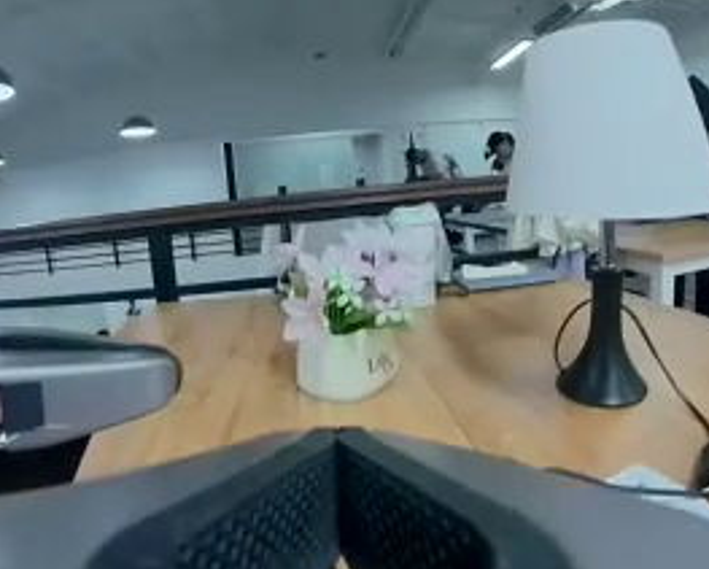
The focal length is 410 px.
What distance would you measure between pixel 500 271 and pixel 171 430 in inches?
29.99

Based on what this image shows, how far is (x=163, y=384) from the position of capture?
0.166 m

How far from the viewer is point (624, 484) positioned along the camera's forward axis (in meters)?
0.234

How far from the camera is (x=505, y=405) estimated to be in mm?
413

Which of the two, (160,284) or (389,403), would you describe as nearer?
(389,403)

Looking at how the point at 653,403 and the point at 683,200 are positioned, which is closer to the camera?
the point at 683,200

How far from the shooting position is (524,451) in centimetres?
33.6

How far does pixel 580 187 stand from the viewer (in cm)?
29.9

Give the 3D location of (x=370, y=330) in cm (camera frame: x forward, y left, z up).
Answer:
(45.1, -1.8, -5.1)

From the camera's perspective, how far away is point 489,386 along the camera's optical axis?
457mm

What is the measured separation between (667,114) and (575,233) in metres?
0.869

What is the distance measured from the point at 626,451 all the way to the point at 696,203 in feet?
0.693

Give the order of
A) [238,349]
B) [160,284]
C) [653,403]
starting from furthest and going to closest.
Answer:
[160,284] > [238,349] > [653,403]

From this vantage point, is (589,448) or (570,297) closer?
(589,448)

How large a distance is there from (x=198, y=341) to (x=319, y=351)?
1.104ft

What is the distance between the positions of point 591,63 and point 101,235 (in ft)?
3.854

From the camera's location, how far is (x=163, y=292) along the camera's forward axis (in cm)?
108.4

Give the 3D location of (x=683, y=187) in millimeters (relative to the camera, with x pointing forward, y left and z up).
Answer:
(265, -259, 68)

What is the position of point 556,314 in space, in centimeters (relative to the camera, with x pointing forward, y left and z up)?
(65.8, -34.2, -5.6)

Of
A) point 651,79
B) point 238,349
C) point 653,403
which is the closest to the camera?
point 651,79

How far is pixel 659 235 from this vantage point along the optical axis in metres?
1.304

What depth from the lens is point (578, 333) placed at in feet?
1.864

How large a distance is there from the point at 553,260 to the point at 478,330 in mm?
641
